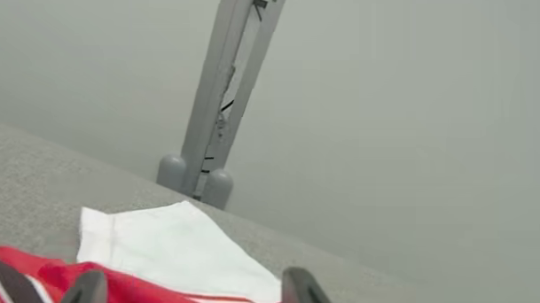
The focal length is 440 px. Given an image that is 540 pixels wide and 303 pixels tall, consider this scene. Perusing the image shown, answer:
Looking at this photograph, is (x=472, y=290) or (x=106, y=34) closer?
(x=106, y=34)

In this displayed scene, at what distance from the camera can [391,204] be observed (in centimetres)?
62.0

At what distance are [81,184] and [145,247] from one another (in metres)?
0.090

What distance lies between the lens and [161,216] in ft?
1.015

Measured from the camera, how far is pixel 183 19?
55.1cm

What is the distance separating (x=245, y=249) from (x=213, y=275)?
58mm

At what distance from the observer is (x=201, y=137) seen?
618 mm

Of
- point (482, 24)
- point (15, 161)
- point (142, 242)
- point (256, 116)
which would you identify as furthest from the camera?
point (256, 116)

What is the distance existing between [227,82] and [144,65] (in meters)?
0.110

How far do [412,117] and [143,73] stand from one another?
0.336 meters

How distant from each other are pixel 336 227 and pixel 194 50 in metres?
0.310

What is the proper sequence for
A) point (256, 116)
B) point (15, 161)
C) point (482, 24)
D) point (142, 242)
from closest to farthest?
point (142, 242)
point (15, 161)
point (482, 24)
point (256, 116)

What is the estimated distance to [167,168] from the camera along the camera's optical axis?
2.072ft

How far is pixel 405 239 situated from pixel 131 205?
44.0 cm

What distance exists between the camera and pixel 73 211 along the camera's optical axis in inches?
11.14

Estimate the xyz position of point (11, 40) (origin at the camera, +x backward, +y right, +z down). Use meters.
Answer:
(-0.580, -0.348, -0.155)

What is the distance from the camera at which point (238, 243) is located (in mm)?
334

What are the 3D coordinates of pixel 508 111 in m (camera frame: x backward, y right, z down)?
(-0.551, 0.259, -0.040)

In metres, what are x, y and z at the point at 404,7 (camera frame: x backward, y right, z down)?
(-0.526, 0.136, -0.146)

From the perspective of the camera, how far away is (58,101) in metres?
0.610

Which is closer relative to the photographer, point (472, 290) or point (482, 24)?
point (482, 24)

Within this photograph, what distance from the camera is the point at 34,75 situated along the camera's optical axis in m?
0.598

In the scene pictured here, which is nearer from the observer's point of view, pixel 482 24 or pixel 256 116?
pixel 482 24
